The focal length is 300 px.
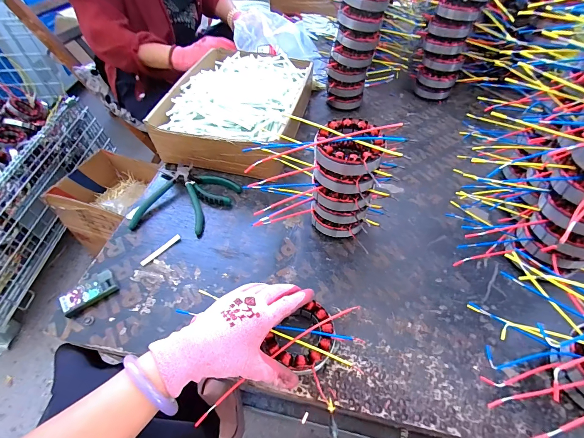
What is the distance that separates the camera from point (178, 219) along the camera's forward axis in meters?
0.493

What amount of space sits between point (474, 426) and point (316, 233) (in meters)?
0.297

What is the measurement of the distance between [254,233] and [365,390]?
26.4cm

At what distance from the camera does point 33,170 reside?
0.941 meters

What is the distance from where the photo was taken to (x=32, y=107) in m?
1.072

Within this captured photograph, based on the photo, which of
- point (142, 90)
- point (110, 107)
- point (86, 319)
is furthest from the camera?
point (110, 107)

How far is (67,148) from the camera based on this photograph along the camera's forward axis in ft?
3.524

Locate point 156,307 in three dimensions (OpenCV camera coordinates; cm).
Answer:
(-18.3, 12.0, 40.2)

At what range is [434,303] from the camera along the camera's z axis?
40.6 cm

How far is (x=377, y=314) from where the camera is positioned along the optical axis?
0.397 meters

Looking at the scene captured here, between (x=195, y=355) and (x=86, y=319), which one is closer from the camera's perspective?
(x=195, y=355)

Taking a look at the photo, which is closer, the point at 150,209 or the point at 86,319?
the point at 86,319

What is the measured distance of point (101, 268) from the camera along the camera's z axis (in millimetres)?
432

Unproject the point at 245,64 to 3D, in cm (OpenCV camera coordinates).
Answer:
(-10.3, -34.2, 66.3)

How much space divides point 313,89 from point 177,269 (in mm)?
540

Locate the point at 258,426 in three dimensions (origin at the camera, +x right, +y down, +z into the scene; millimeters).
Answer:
(-87, 545, 783)

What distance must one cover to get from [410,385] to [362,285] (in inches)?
5.19

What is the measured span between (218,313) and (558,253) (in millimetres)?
424

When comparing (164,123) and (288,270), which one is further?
(164,123)

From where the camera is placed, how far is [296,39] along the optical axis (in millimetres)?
662

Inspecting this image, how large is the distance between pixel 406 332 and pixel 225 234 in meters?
0.294

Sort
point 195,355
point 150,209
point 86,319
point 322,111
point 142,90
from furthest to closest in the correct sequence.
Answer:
point 142,90, point 322,111, point 150,209, point 86,319, point 195,355

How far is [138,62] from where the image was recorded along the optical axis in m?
0.767
